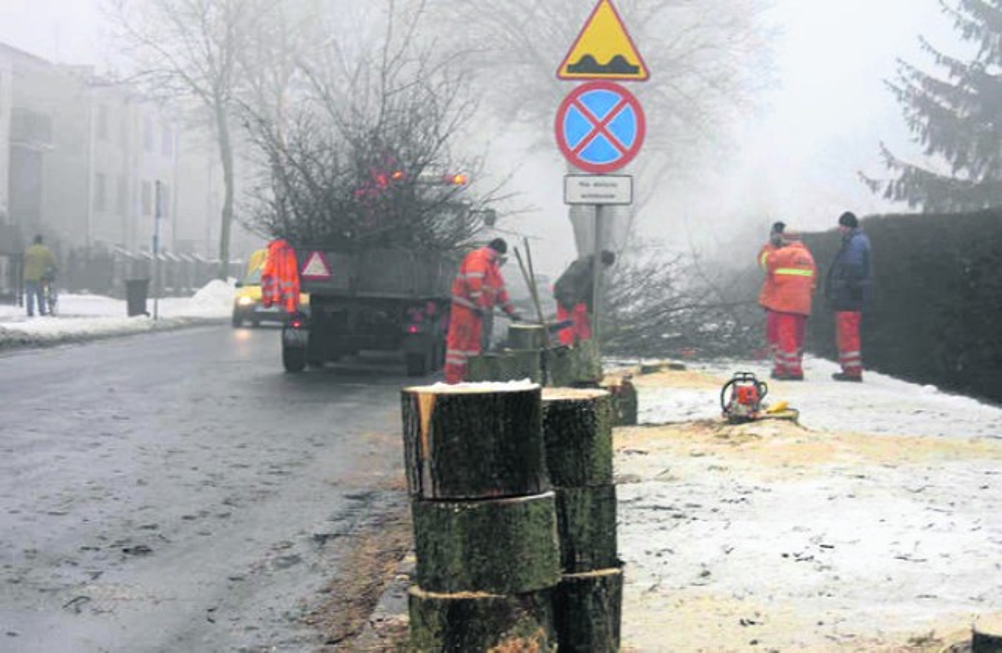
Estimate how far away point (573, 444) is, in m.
4.172
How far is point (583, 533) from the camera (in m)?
4.152
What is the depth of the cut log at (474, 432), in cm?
372.5
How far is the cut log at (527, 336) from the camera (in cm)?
1281.2
